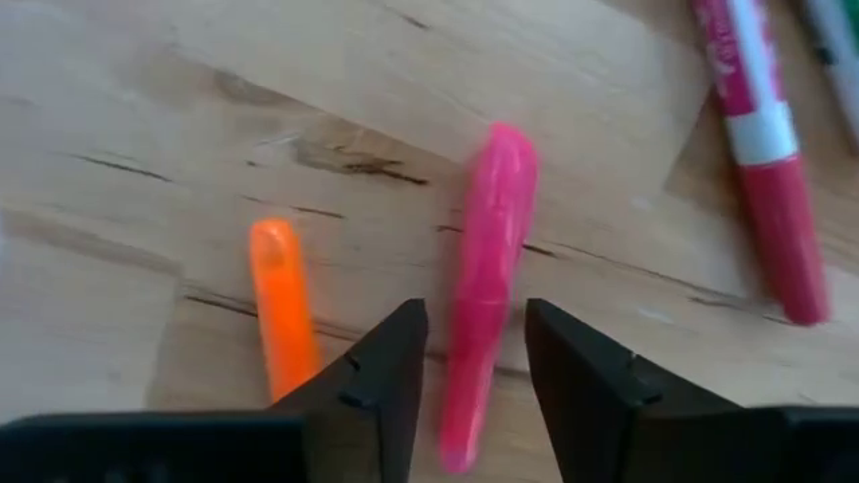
1. In 'from the camera, the pink marker at pixel (479, 281) is on the ___ of the red-and-white marker at pixel (760, 153)', which option is correct, left or right?
Left
2. If the arm was aimed at the orange marker at pixel (281, 307) but stopped at the pink marker at pixel (479, 281), on which side of its target did it miss, right or left?
Right
3. If a vertical line swept across the image from right to left, which would it hit last: the red-and-white marker at pixel (760, 153) or the orange marker at pixel (281, 307)?
The orange marker
4. If rows were numbered upward starting from the bottom edge, which of the red-and-white marker at pixel (760, 153) or the orange marker at pixel (281, 307) would be in a higher-numbered row?
The red-and-white marker
5. After a quarter turn clockwise of the image, which of the red-and-white marker at pixel (760, 153) or the pink marker at pixel (479, 281) lies closer to the right edge?
The red-and-white marker
